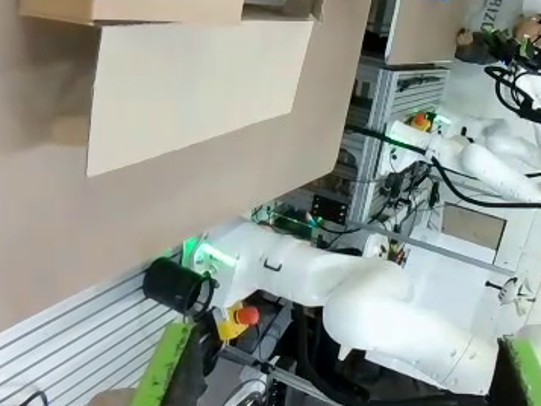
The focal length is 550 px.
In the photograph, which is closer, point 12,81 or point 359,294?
point 12,81

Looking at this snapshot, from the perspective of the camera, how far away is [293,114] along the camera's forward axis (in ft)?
2.998

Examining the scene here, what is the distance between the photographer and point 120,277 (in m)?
0.873

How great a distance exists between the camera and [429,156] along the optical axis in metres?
1.856

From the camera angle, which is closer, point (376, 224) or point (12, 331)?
point (12, 331)

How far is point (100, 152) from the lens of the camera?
409 mm

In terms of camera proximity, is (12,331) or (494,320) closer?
(12,331)

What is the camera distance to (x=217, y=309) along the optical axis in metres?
1.082

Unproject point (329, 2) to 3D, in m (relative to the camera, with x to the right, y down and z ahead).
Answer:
(0.098, -0.348, 0.905)

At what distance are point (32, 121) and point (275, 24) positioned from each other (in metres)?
0.276

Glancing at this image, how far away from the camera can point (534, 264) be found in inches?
111.88

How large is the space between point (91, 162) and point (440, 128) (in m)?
2.094

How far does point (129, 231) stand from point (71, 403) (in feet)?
1.267

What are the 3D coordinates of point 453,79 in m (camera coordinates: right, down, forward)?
(0.982, -0.672, 2.805)

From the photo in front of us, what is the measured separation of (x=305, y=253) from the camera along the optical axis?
38.07 inches

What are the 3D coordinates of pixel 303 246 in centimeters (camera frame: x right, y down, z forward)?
(5.9, 7.7, 98.3)

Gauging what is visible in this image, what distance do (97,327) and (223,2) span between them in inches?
22.78

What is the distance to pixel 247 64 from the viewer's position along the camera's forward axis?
558mm

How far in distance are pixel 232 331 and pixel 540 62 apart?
0.773m

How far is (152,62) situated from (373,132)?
4.820ft

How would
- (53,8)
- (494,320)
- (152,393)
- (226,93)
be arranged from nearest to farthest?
1. (152,393)
2. (53,8)
3. (226,93)
4. (494,320)

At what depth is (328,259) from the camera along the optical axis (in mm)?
963

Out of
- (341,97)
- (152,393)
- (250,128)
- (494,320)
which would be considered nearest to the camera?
(152,393)
